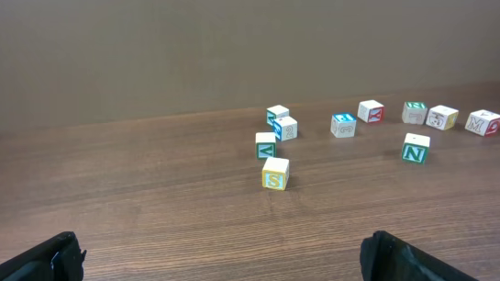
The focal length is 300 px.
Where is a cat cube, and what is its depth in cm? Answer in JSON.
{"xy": [275, 169], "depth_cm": 38.0}
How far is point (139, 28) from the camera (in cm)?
54.2
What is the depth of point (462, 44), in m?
0.610
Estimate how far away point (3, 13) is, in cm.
50.9
